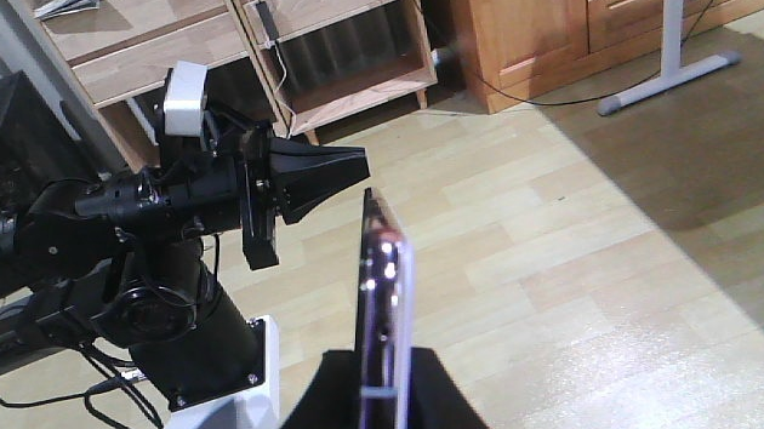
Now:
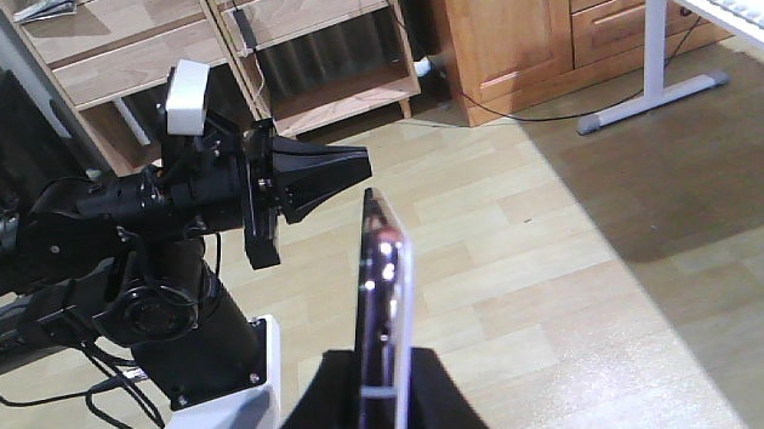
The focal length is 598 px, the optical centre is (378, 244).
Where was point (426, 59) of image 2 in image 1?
[435, 52]
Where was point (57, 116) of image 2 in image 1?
[67, 118]
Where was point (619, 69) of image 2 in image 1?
[633, 53]
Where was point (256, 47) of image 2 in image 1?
[278, 40]
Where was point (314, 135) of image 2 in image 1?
[333, 127]
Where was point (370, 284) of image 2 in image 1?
moved
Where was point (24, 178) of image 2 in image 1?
[47, 177]
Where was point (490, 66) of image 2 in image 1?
[509, 52]
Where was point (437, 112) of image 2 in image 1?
[453, 101]
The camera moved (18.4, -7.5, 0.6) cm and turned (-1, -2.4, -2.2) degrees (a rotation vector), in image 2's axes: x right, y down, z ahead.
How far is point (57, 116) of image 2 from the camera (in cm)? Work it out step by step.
In image 1: (67, 118)
Lens distortion: small
Without the rotation = (67, 118) rotated by (1, 2.4, 2.2) degrees = (102, 99)
Disparity in x = 102 - 57 = 45 px
Pixels from centre = 102 - 378 = -276 px
Depth = (focal length * move right - pixels from centre * move ahead) / disparity = (598 * 18.4 - (-276) * 0.6) / 45 = (11003.2 - (-165.6)) / 45 = 11168.8 / 45 = 248.2 cm
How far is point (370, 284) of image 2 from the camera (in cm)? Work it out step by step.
In image 1: it moved, so can't triangulate
Depth: about 9.5 cm
